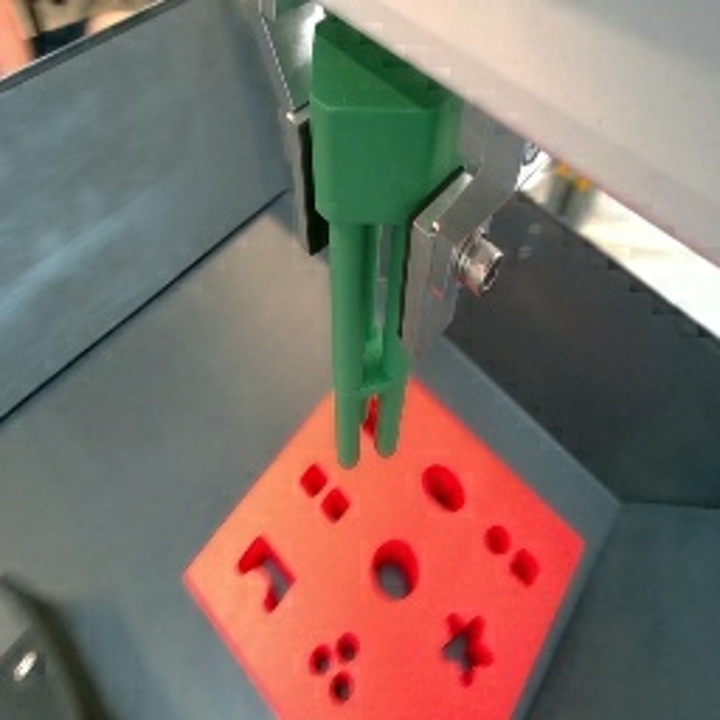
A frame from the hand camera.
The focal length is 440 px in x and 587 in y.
Find the depth of the spot at pixel 383,693. Report lengths in centimeters. A rough figure will do. Just the number.
31

Depth reading at the spot at pixel 538,327 in centimeters? A rough figure will do. Just the number.
42

So which is further, the spot at pixel 52,161 or the spot at pixel 417,37?
spot at pixel 52,161

How far does the camera sit from the spot at pixel 82,136 in centimeters? A rough figure will do. Just the number.
47

